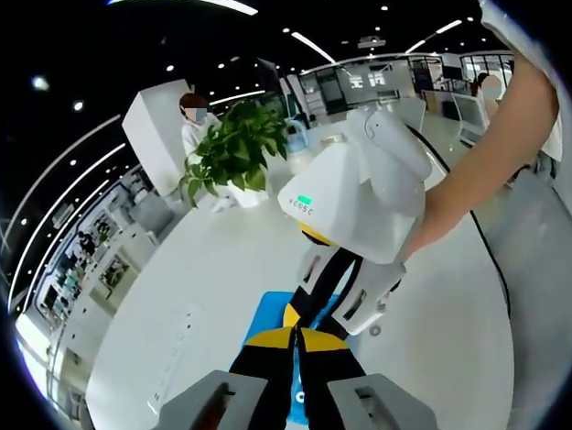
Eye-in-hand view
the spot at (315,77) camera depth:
478.7 centimetres.
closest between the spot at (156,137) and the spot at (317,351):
The spot at (317,351).
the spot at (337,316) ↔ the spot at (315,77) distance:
638.7 centimetres.
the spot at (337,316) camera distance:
13.5 centimetres.
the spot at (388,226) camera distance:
8.3 centimetres.
